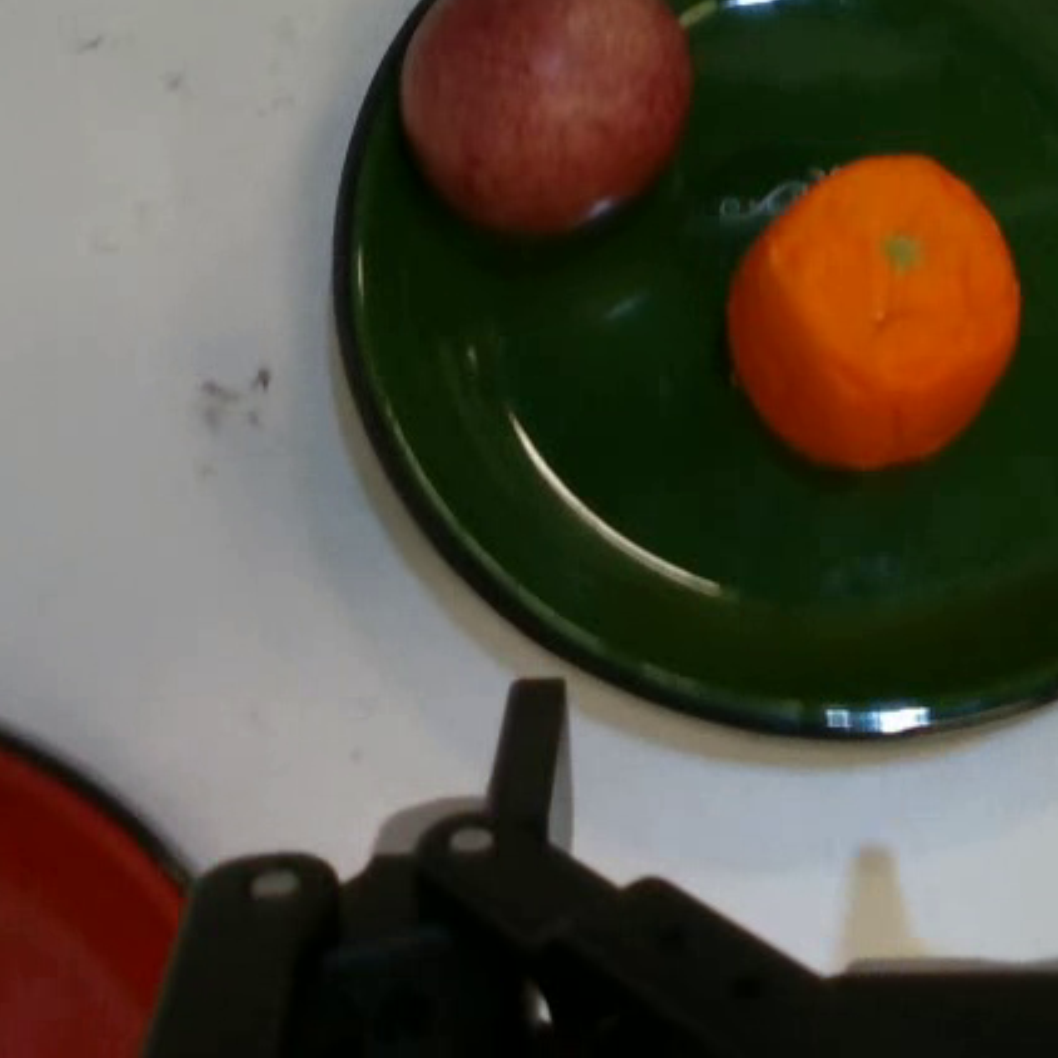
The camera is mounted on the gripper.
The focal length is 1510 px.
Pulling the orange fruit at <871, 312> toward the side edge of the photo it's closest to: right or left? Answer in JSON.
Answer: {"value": "right"}
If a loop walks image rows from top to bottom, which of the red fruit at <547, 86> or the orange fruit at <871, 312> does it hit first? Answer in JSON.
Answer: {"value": "the red fruit"}
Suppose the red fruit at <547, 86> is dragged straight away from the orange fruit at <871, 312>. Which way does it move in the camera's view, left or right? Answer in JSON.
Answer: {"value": "left"}
